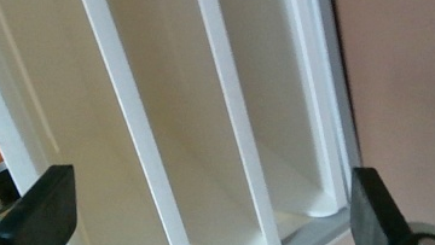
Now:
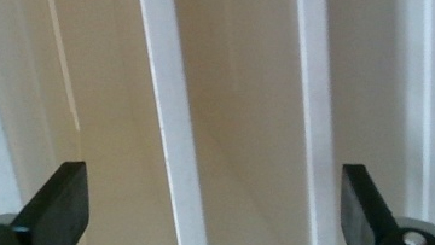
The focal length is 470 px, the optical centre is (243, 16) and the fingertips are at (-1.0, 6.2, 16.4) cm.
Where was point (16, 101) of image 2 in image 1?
[30, 140]
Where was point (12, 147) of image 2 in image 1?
[37, 170]
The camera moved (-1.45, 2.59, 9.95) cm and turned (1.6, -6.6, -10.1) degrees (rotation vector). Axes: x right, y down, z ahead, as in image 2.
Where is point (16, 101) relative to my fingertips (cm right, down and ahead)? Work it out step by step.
Same point in image 1: (30, 140)
Lens distortion: small
With the camera's turn undone = (30, 140) rotated by (-1.6, 6.6, 10.1) degrees = (72, 115)
Disparity in x = 72 - 16 = 56 px
Pixels from centre = 72 - 243 = -171 px
Depth = (focal length * move right - pixels from centre * move ahead) / disparity = (470 * (-1.45) - (-171) * 9.95) / 56 = (-681.5 - (-1701.45)) / 56 = 1019.95 / 56 = 18.2 cm
Right of the camera ≈ -8.9 cm
Down from the camera ≈ 3.4 cm
From the fingertips = (right, down, depth) - fingertips = (-8.9, 3.4, 18.2) - (-1.0, 6.2, 16.4) = (-7.9, -2.8, 1.8) cm
Would the fingertips close on that exact spot? no
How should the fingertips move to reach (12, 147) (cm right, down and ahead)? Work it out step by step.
Same point in image 1: (37, 170)
Lens distortion: small
With the camera's turn undone = (37, 170) rotated by (-1.6, 6.6, 10.1) degrees = (73, 145)
Disparity in x = 73 - 12 = 61 px
Pixels from centre = 73 - 243 = -170 px
Depth = (focal length * move right - pixels from centre * move ahead) / disparity = (470 * (-1.45) - (-170) * 9.95) / 61 = (-681.5 - (-1691.5)) / 61 = 1010 / 61 = 16.6 cm
Right of the camera = (x - centre x) * depth / focal length = (12 - 243) * 16.6 / 470 = -8.2 cm
Down from the camera = (y - centre y) * depth / focal length = (147 - 16) * 16.6 / 470 = 4.6 cm
From the fingertips = (right, down, depth) - fingertips = (-8.2, 4.6, 16.6) - (-1.0, 6.2, 16.4) = (-7.2, -1.6, 0.2) cm
Would the fingertips close on that exact spot? no
